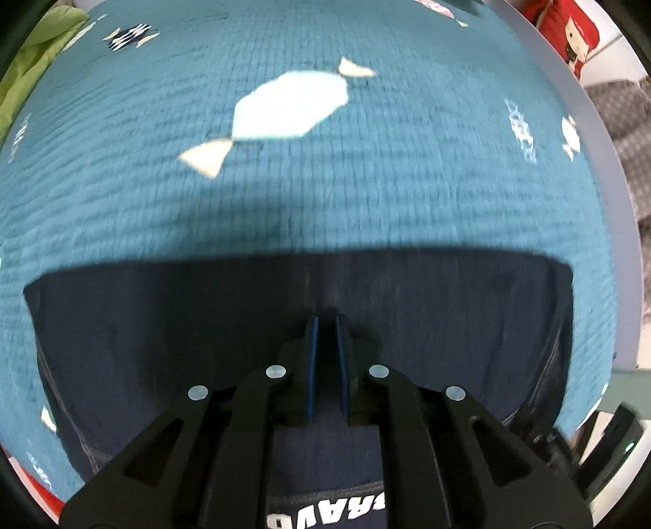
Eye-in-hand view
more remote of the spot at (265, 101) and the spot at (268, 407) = spot at (265, 101)
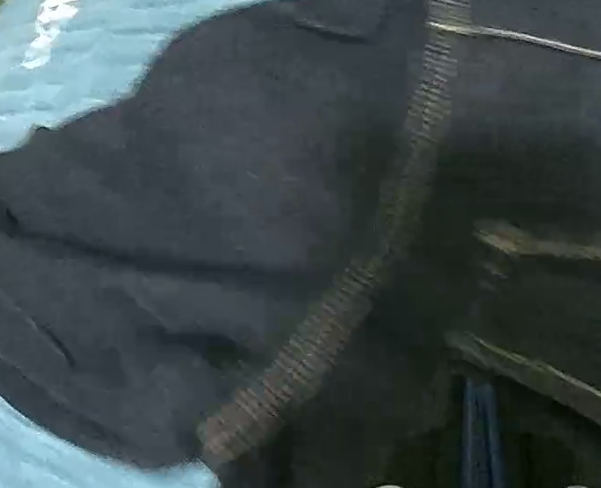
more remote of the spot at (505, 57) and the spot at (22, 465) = spot at (22, 465)
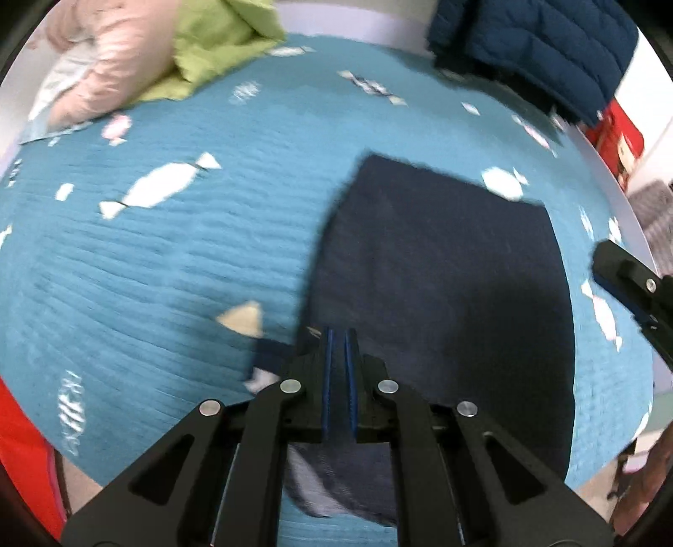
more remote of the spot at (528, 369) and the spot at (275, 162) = spot at (275, 162)
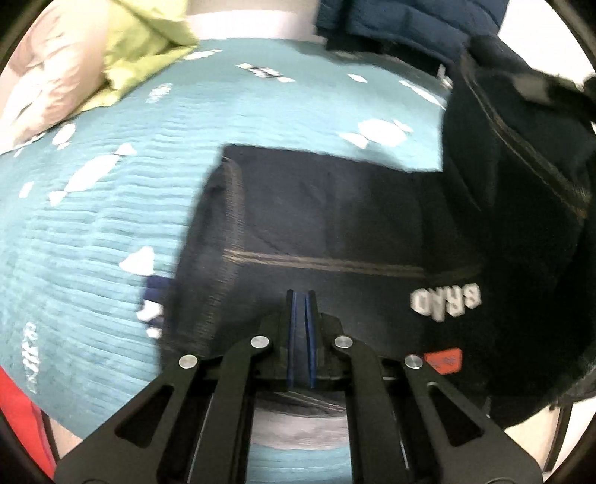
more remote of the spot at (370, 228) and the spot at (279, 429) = spot at (370, 228)
